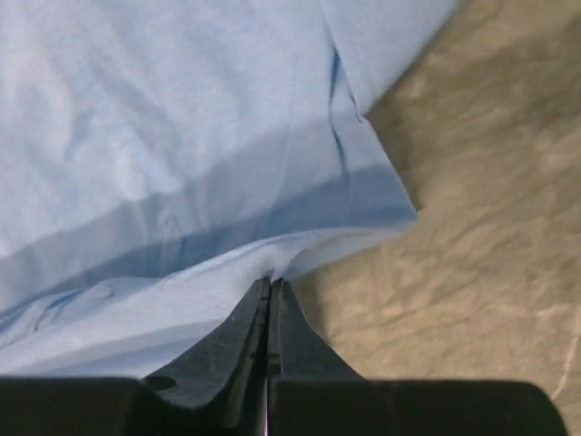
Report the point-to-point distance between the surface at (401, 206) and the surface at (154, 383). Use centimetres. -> Around 14.9 cm.
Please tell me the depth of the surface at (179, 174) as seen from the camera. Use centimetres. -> Around 21.5 cm.
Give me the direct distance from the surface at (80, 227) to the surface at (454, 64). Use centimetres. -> Around 18.2 cm.
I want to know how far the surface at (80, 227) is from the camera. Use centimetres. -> Around 23.9 cm.
